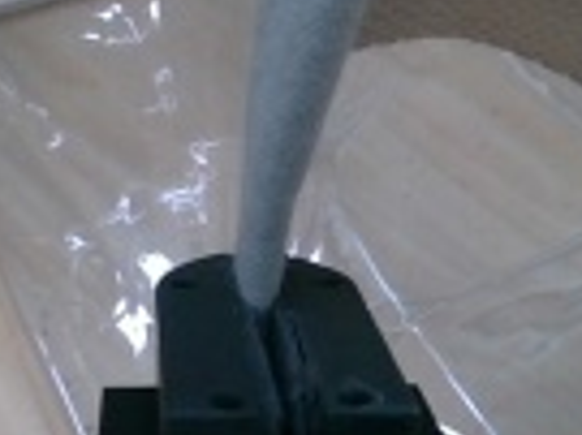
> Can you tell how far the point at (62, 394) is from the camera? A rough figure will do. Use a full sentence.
The depth of the point at (62, 394) is 23 centimeters.
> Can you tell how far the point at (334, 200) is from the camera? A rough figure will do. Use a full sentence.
The depth of the point at (334, 200) is 29 centimeters.
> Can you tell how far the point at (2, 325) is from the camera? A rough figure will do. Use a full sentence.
The depth of the point at (2, 325) is 24 centimeters.
